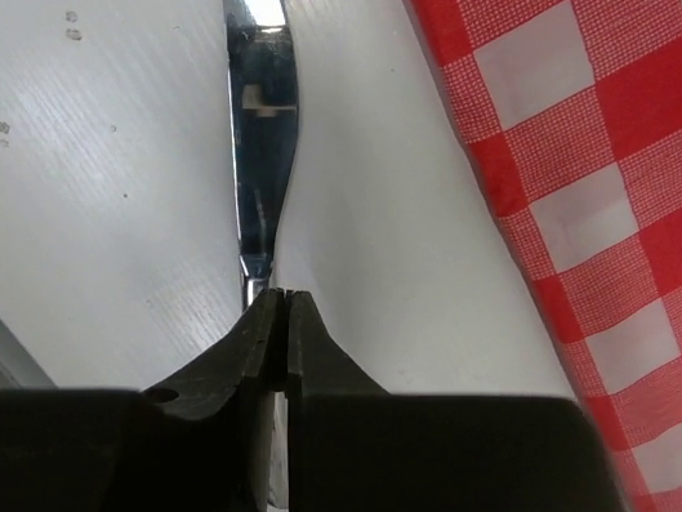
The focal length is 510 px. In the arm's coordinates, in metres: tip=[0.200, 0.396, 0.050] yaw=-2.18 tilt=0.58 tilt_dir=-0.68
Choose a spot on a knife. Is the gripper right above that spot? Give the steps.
Knife: pixel (259, 125)
Where the gripper would land: (285, 262)
Offset right in the image ≈ -0.009 m
Offset up in the image ≈ 0.049 m
Image right, in the arm's axes = (cos(yaw), sin(yaw)) = (cos(-2.18), sin(-2.18)) = (-0.572, -0.820)
Image up, in the arm's axes = (-sin(yaw), cos(yaw)) = (0.820, -0.572)
Move = offset right × image right + offset up × image up = -0.009 × (-0.572, -0.820) + 0.049 × (0.820, -0.572) = (0.045, -0.021) m
Goal = tip + move = (0.200, 0.396) + (0.045, -0.021) = (0.245, 0.375) m
Length of the move = √(0.045² + (-0.021)²) = 0.050 m
Lined up (within 0.02 m)? 0.050 ≥ 0.02, so no
